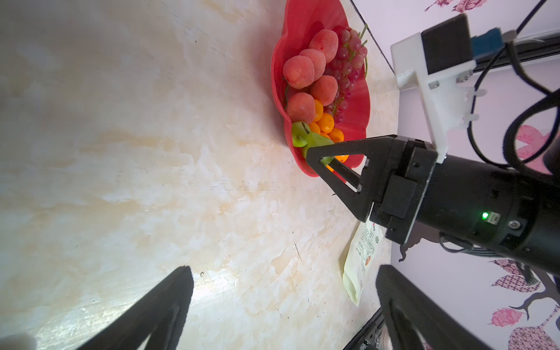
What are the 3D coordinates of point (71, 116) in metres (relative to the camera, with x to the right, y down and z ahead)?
(-0.142, -0.031, 0.131)

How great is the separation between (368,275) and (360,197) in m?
0.47

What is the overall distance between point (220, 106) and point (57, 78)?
4.56 inches

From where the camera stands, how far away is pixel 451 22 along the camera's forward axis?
5.20 inches

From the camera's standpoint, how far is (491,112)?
1.949 ft

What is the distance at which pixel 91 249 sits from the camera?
5.49 inches

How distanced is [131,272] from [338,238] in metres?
0.35

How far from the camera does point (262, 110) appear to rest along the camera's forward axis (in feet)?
0.82

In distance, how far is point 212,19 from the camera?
0.20 meters

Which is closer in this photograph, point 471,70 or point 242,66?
point 471,70

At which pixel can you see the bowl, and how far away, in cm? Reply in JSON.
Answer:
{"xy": [302, 18], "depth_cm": 25.5}

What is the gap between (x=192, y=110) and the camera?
18.7 centimetres

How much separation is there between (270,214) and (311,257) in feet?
0.42

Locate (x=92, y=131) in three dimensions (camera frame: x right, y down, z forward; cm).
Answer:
(-13.6, -2.4, 13.9)

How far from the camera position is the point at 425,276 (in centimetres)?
66.0

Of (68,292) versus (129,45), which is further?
(129,45)

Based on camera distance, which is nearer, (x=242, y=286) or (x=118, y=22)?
(x=118, y=22)

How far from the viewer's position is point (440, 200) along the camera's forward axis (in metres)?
0.14

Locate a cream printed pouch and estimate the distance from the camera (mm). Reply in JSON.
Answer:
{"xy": [362, 257], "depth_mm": 451}
